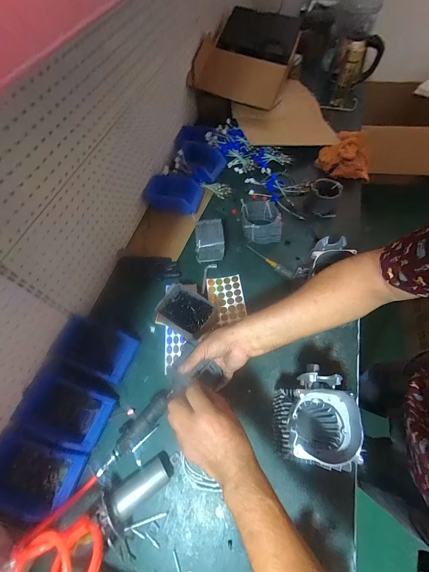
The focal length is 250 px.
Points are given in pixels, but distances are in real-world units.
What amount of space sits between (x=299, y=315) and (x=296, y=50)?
1.39 meters

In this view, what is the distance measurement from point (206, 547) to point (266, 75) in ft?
5.60

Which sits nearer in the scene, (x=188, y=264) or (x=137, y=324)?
(x=137, y=324)

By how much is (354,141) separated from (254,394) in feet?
3.38

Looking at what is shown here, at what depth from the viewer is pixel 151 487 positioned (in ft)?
1.66

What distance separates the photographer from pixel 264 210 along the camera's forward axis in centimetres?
84.4

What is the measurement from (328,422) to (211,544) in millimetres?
335

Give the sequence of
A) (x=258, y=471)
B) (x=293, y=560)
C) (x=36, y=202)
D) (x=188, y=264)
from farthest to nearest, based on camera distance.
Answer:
(x=188, y=264) → (x=36, y=202) → (x=258, y=471) → (x=293, y=560)

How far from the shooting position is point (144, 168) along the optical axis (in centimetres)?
83.7

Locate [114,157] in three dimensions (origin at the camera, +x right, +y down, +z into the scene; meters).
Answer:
(-0.270, -0.346, 0.669)

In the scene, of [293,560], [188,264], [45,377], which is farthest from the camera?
[188,264]

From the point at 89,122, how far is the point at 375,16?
1.56 m

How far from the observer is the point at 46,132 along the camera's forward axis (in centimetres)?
47.9

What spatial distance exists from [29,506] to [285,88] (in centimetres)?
161.4

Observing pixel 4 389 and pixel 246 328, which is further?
pixel 4 389

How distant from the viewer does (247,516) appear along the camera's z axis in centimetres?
29.1

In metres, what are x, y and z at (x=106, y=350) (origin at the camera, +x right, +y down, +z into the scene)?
(-0.275, 0.165, 0.635)

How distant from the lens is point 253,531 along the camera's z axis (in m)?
0.28

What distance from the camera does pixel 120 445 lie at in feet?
1.84

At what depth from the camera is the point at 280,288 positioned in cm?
74.5

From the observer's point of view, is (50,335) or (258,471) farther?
(50,335)

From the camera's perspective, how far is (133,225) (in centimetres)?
84.6

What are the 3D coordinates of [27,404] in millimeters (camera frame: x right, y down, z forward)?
(-409, 259, 545)
